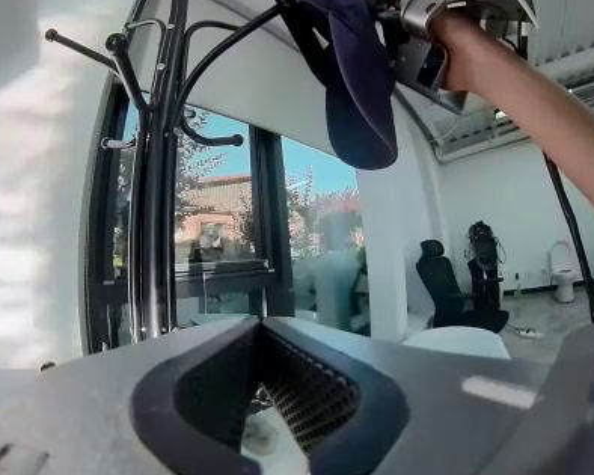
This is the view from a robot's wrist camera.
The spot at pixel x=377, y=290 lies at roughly 1.57 m from the camera.
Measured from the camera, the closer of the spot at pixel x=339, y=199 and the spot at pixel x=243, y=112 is the spot at pixel x=243, y=112.
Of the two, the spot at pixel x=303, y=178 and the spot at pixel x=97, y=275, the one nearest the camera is the spot at pixel x=97, y=275.
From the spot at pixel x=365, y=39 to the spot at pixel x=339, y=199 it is 1.54 m.
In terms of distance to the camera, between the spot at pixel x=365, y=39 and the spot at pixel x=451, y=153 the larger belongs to the spot at pixel x=451, y=153.
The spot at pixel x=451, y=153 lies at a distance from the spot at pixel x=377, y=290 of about 3.15 m.
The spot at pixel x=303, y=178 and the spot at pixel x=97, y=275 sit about 1.19 m from each other.
